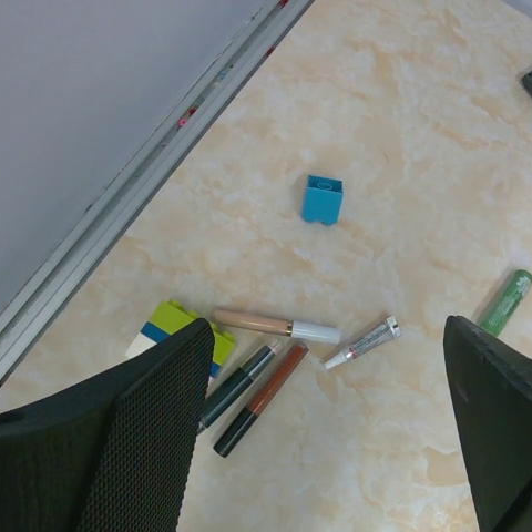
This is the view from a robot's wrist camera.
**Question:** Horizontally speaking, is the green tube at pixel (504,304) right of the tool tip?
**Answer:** yep

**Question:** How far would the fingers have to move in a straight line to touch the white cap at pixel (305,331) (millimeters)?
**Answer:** 239 millimeters

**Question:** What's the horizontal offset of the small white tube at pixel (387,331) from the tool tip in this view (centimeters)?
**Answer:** right by 4.9 centimeters

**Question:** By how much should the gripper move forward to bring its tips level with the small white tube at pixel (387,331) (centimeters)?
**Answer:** 13.4 centimeters

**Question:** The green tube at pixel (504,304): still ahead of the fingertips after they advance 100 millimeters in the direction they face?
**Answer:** yep

